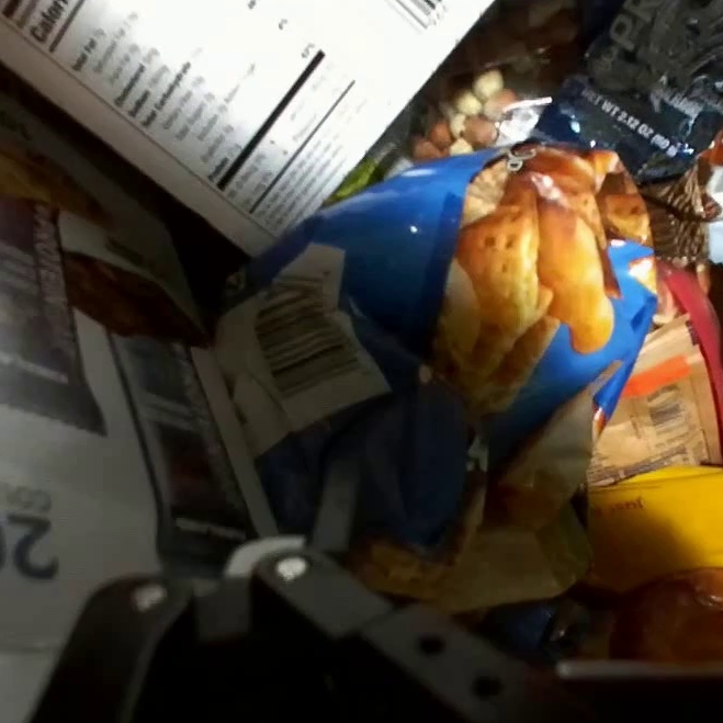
- Camera-wise, the yellow packet near (689, 550) or the wrapper near (436, 319), which is closer? Reply in plain English.
- The wrapper, I think.
- Using depth, how far is the black snack pouch near (679, 53) from the yellow packet near (689, 550)? Reply in plain English.
- I'd say 6.6 inches.
- Guess how far the black snack pouch near (679, 53) is from the lens. Reply in plain English.
- I'd say 10.4 inches.
- 8.8 inches of clearance, enough for the wrapper near (436, 319)? Return a boolean.
- True
